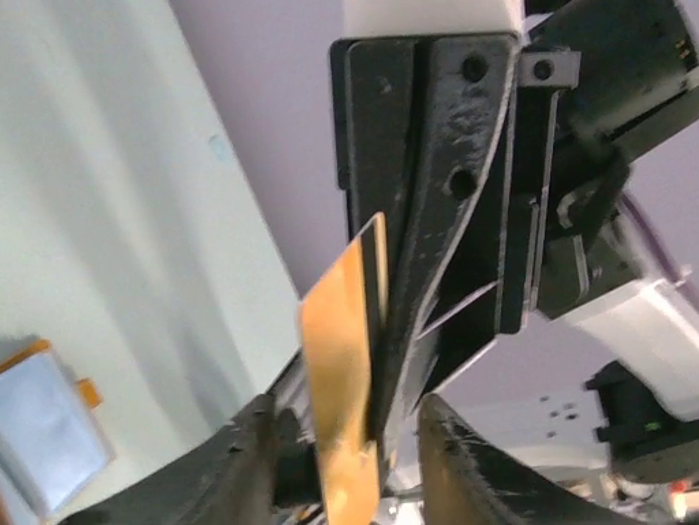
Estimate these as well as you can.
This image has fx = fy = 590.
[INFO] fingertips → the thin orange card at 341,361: 2 centimeters
